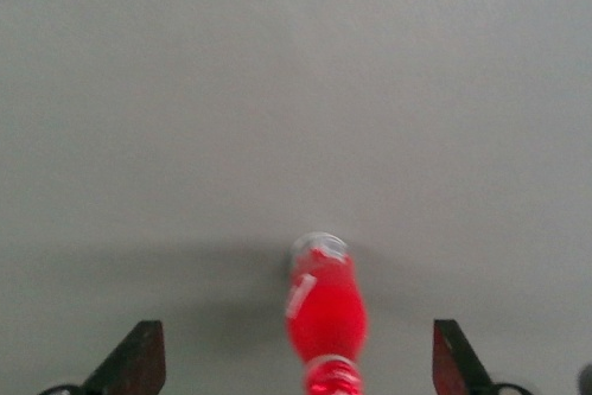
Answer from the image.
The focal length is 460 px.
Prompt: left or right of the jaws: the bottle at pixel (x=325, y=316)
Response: right

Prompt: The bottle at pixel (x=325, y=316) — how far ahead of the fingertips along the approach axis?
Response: roughly 0.099 m

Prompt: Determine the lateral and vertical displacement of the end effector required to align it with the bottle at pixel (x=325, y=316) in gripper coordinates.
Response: right: 0.011 m, then down: 0.042 m

